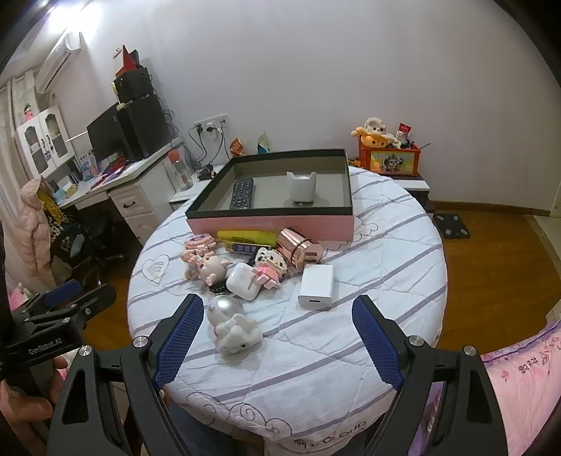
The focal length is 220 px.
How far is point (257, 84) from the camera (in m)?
1.01
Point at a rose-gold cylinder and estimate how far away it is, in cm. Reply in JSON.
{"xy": [301, 250], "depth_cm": 27.1}
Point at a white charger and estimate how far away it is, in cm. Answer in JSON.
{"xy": [318, 277], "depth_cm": 25.5}
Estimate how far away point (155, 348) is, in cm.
6.7
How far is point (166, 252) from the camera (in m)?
0.38
